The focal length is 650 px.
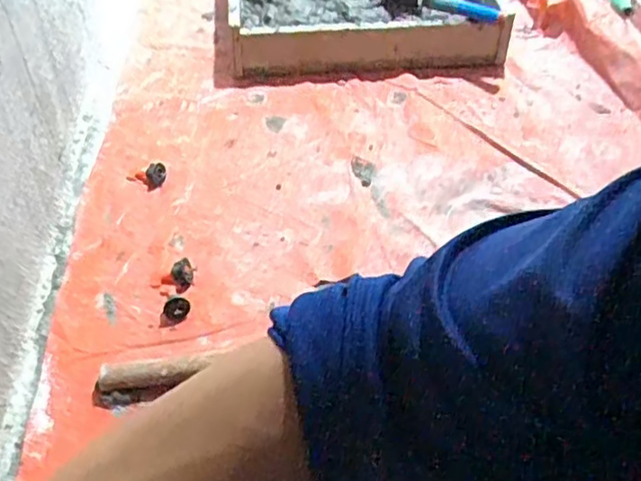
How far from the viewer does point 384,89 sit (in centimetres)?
125.2

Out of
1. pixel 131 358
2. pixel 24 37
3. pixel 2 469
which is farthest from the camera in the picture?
pixel 24 37

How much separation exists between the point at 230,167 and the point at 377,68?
15.87 inches

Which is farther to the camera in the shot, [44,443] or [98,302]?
[98,302]

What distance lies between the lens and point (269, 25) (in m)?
1.340

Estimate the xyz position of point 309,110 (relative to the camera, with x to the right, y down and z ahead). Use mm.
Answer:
(-21, -236, 1173)

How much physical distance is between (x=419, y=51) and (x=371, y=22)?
0.126 metres

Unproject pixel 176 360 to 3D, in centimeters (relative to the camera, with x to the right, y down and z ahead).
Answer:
(-16.5, 13.8, 74.0)

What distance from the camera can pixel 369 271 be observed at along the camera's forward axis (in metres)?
0.890

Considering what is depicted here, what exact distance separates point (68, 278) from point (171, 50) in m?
0.648

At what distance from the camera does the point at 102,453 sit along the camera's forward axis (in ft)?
0.838

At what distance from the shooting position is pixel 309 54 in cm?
123.6

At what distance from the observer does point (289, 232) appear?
0.950 meters

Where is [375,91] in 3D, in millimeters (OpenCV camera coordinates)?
(107, -289, 1254)

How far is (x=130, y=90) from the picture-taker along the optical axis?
1.153m

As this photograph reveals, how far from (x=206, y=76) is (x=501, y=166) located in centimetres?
58.7

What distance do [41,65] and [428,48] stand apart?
718 millimetres

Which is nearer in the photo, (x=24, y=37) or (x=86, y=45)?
(x=24, y=37)

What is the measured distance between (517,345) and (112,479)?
18.4 cm

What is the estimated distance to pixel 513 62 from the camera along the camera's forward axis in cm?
131.8

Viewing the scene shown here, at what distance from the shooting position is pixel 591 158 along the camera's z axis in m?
1.122

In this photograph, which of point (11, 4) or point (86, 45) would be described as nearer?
point (11, 4)

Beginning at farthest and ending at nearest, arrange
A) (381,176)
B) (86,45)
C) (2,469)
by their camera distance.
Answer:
1. (86,45)
2. (381,176)
3. (2,469)
